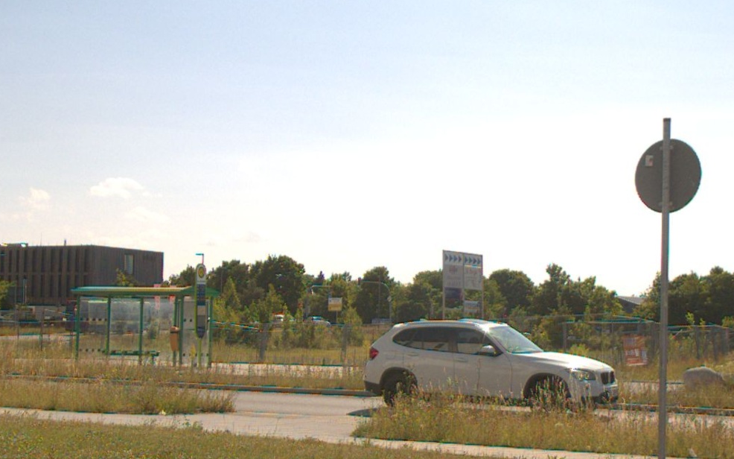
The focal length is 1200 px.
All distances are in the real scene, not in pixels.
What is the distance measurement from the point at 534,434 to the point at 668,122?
578 cm

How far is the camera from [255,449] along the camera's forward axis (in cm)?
1124

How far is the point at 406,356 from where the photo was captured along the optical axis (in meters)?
21.0

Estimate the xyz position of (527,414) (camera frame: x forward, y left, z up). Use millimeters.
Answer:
(15250, -2038, -2242)

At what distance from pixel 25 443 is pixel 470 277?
23.1 m

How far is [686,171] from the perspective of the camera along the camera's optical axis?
10146mm

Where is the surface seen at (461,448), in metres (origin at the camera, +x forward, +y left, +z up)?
(13.17, -1.04, -2.30)

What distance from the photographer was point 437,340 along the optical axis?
2130cm

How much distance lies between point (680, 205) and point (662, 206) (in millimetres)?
146

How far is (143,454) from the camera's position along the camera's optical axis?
1066cm

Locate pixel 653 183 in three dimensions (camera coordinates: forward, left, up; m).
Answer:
(10.25, -2.42, 0.37)

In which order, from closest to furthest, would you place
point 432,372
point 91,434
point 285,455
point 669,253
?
point 669,253, point 285,455, point 91,434, point 432,372

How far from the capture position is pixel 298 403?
22620 millimetres

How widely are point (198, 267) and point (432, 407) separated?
22.3 metres

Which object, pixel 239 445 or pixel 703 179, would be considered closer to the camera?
pixel 703 179

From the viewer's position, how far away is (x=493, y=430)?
596 inches

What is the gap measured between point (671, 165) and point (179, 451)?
16.5 feet

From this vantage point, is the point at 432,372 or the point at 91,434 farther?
the point at 432,372

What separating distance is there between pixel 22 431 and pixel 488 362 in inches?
382

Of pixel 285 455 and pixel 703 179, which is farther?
pixel 285 455

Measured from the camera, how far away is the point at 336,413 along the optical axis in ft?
67.3

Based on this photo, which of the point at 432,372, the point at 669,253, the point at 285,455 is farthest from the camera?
the point at 432,372

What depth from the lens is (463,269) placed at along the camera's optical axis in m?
33.0
